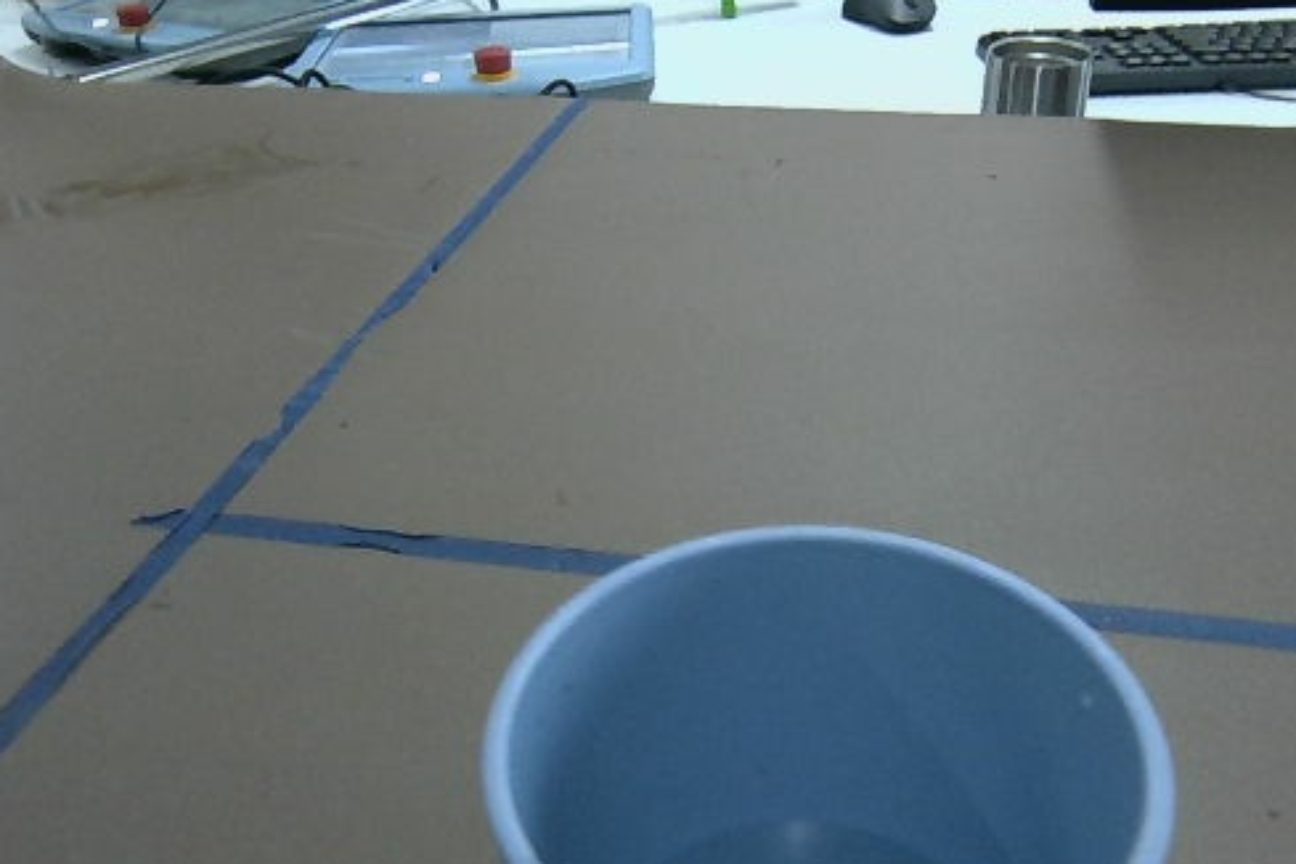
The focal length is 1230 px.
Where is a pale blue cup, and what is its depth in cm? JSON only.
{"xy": [833, 801], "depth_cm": 19.7}
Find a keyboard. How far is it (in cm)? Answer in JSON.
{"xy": [1249, 54], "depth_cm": 100.0}
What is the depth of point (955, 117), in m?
0.64
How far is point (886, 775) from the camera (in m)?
0.19
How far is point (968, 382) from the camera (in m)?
0.42
